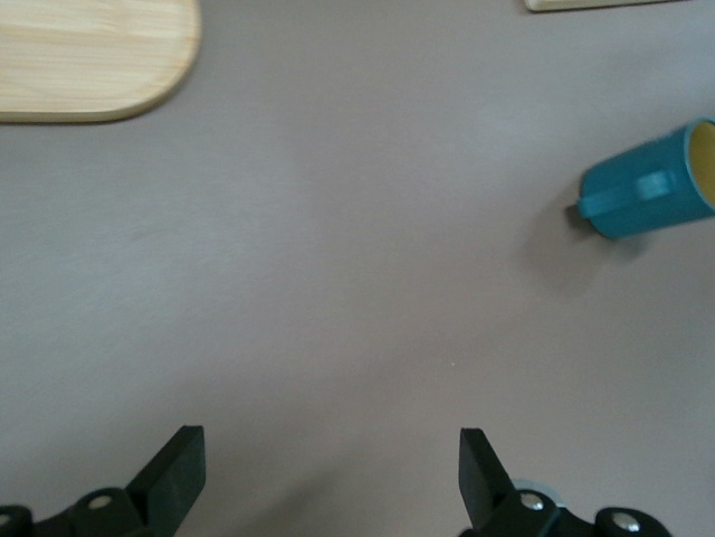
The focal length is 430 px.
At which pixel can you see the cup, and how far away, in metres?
[650,192], 0.335 metres

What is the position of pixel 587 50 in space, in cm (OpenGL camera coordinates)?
(23.5, 23.1, -44.6)

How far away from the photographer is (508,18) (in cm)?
40.2

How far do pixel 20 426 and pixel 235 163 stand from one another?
17.8 centimetres

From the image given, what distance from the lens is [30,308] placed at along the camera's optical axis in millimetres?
217

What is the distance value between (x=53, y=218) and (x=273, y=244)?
0.118 m

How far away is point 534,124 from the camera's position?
0.395 m

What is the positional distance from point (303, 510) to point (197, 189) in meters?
0.202

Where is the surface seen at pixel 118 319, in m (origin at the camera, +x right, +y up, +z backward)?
(-0.131, -0.025, -0.232)

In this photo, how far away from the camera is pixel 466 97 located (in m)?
0.364

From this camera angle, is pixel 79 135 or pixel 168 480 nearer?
pixel 168 480

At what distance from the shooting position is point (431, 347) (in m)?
0.312

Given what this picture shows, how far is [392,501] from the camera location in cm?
28.1

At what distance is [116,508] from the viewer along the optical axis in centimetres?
10.1

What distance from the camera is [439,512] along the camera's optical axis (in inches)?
11.58

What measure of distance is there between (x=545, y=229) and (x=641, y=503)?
0.255 m

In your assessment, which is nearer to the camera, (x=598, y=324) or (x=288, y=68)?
(x=288, y=68)

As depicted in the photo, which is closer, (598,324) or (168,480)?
(168,480)
